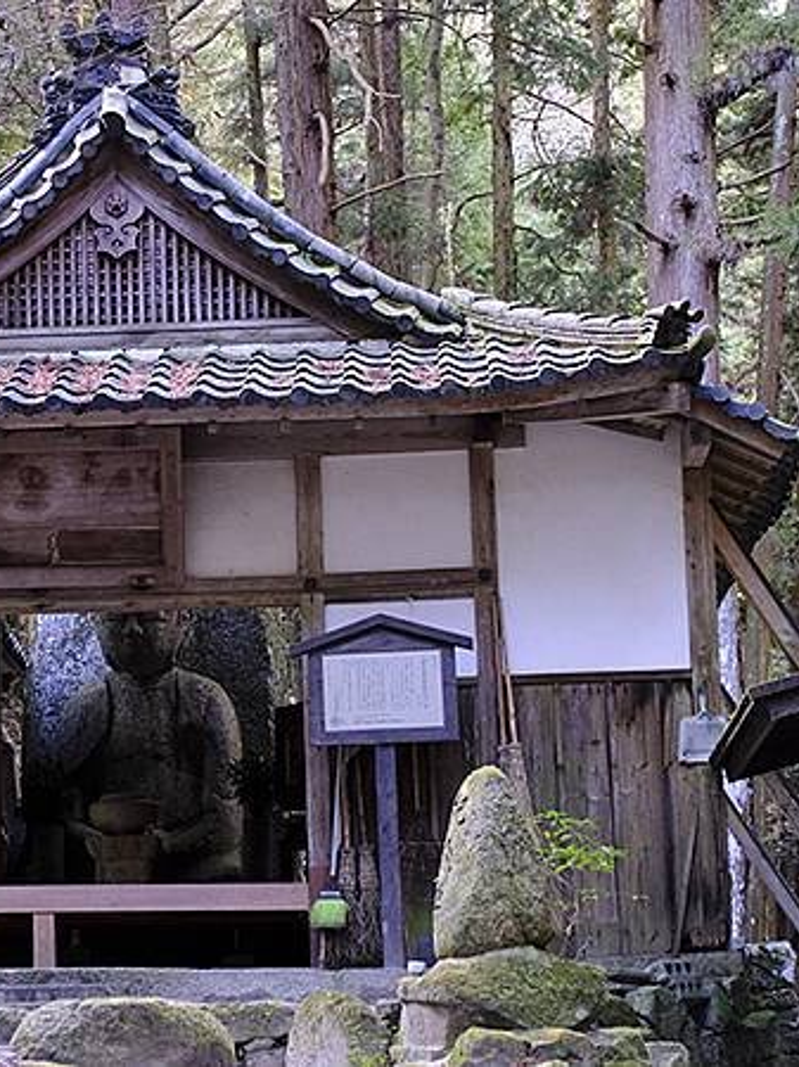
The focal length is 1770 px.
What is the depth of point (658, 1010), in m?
9.004
